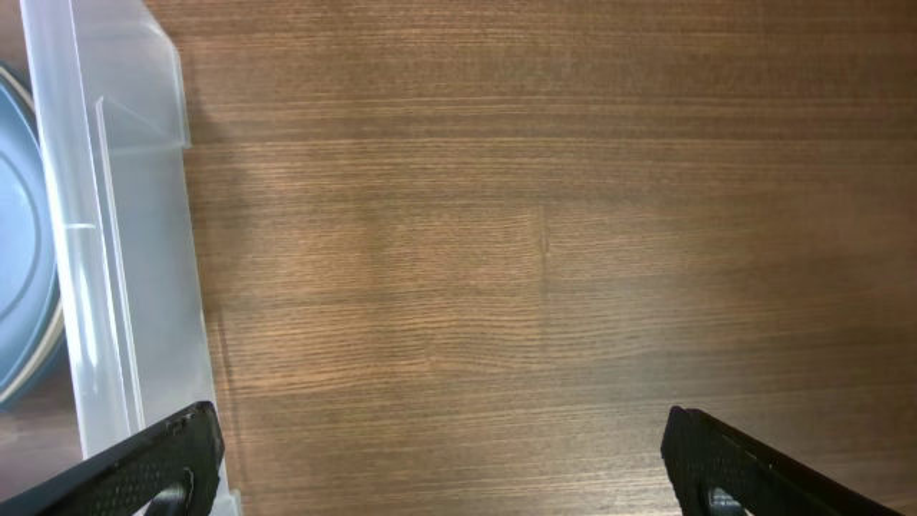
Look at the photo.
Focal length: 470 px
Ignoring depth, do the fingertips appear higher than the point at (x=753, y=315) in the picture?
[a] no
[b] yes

[a]

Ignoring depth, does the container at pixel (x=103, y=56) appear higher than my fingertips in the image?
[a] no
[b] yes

[b]

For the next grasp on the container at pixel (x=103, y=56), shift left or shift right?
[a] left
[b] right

[a]

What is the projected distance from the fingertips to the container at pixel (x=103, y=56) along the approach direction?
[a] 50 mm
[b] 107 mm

[b]

